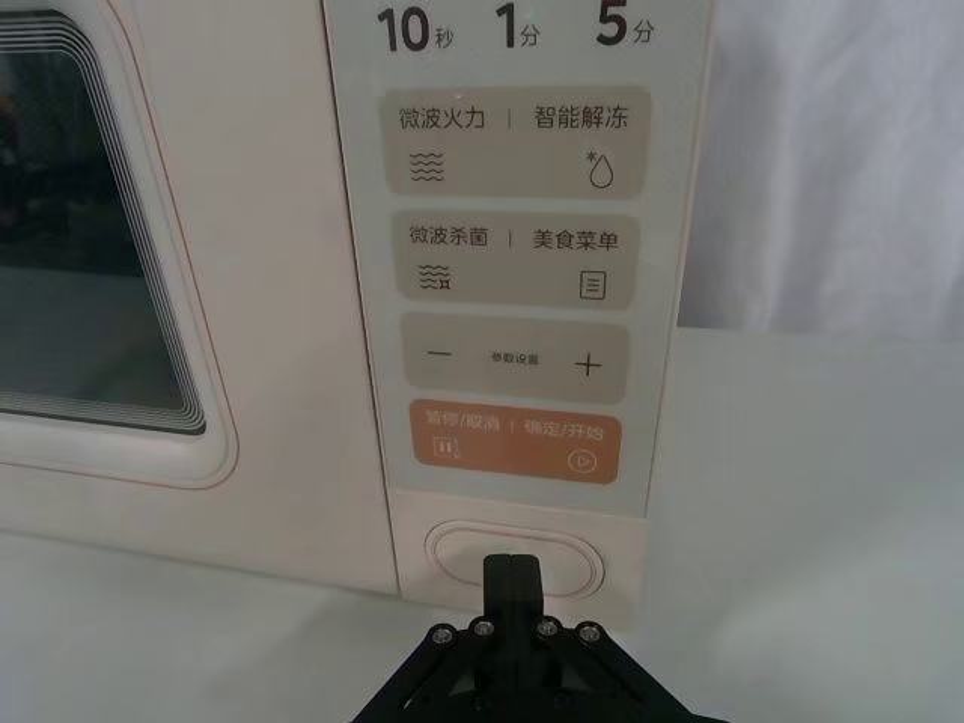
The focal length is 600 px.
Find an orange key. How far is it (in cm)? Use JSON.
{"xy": [515, 440], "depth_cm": 16.6}
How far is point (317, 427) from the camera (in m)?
0.180
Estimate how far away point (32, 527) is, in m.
0.244
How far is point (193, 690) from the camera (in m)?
0.197
